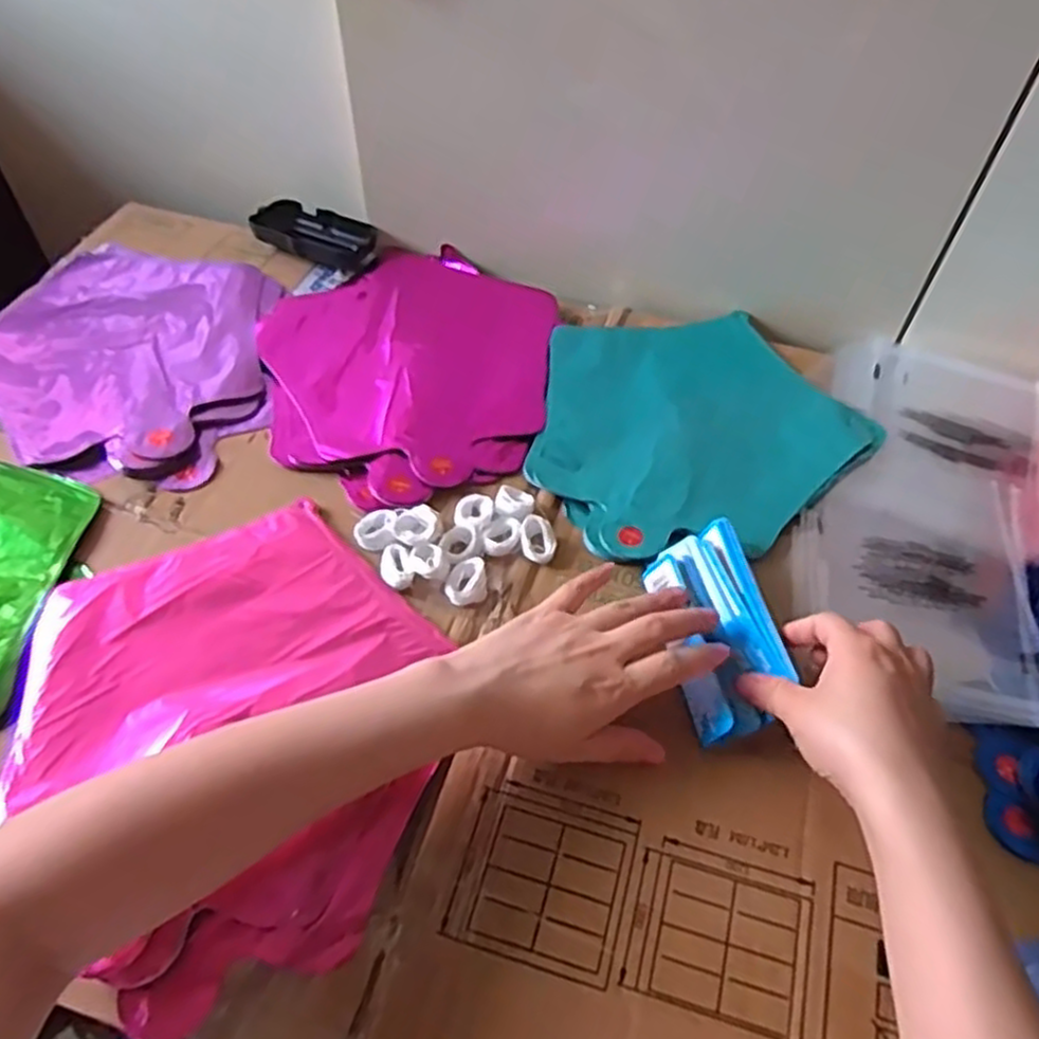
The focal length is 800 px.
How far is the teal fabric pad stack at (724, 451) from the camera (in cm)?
58.5
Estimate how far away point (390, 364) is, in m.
0.61
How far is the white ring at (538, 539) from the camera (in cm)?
51.2
